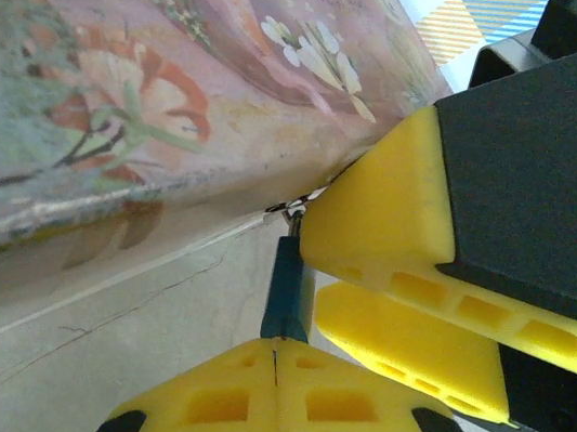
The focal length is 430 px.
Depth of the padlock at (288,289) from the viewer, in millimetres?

roughly 103mm

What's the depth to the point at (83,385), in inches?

roughly 4.3in

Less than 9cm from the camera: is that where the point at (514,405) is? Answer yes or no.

no

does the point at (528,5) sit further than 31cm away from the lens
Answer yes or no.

yes

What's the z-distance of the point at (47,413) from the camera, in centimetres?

roughly 10.2cm

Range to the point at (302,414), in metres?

roughly 0.064m

